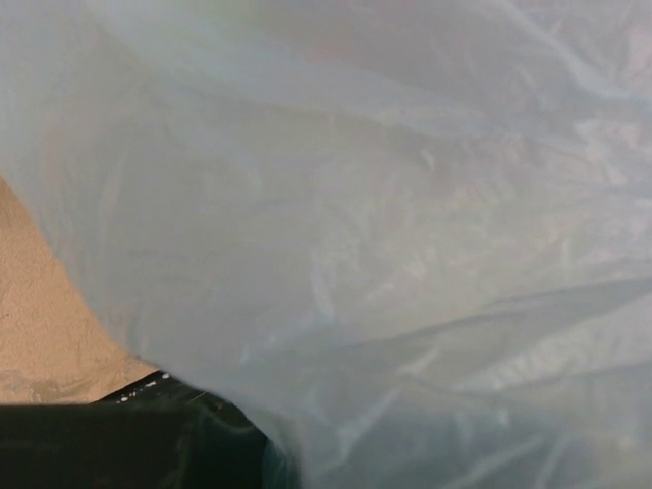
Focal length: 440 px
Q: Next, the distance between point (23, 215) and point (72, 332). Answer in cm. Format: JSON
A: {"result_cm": 6.0}
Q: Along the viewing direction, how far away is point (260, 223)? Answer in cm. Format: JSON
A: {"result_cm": 17.6}
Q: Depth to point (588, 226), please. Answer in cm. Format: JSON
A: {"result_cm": 18.9}
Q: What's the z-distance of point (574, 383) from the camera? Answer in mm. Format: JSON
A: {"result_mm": 175}
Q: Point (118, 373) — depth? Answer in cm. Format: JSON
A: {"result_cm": 22.8}
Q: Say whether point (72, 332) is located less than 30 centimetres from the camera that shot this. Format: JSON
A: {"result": true}
